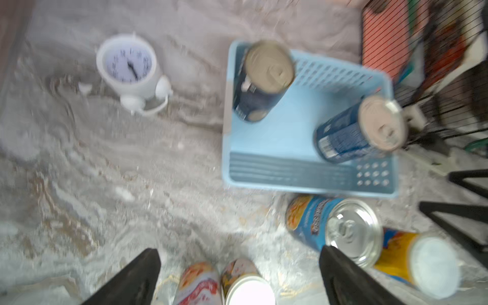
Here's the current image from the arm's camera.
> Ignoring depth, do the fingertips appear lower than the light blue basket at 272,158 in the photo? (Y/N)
Y.
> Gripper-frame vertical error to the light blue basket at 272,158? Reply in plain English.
The gripper should go 2.5 in down.
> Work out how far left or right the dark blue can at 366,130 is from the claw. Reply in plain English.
Close to 7.2 in to the right.
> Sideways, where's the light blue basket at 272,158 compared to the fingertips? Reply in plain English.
Probably 2.4 in to the right.
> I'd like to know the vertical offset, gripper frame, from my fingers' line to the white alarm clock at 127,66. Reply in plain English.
Target offset 3.3 in up.
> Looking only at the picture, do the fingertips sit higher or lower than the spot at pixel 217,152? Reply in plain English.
The fingertips are lower in the picture.
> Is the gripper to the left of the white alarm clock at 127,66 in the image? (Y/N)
N
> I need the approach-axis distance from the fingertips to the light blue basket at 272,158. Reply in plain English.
Around 9.0 in forward.
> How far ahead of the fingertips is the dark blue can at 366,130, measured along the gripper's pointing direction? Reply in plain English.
Close to 6.8 in.
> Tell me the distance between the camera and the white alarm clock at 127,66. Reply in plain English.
The depth is 11.0 in.
